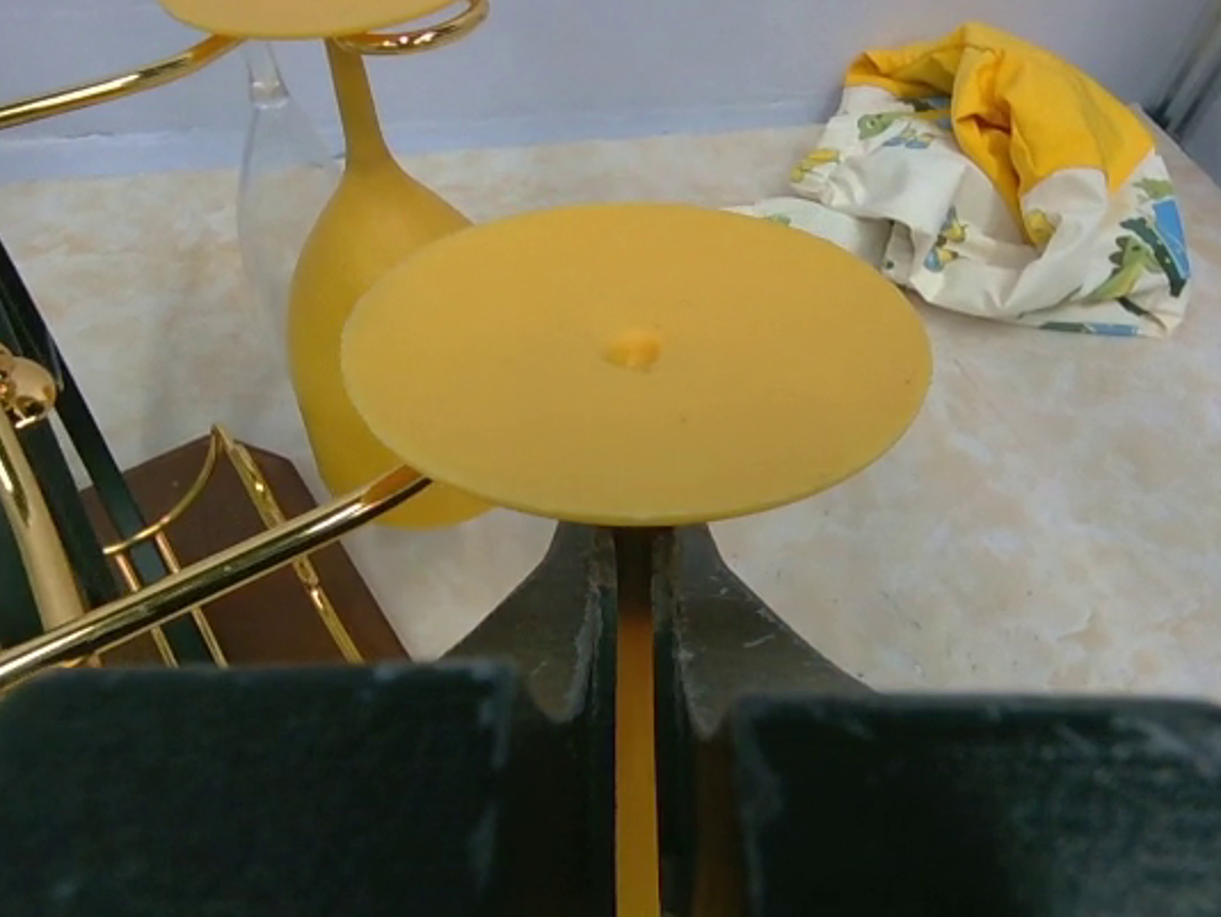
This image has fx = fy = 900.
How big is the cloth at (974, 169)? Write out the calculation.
Actual size ≈ 25.0 cm
Edges: (841, 104), (1190, 276)
Apparent size = √((1190 - 841)² + (276 - 104)²) = 389 px
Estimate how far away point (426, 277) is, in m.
0.12
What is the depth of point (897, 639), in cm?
39.6
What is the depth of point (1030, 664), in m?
0.39
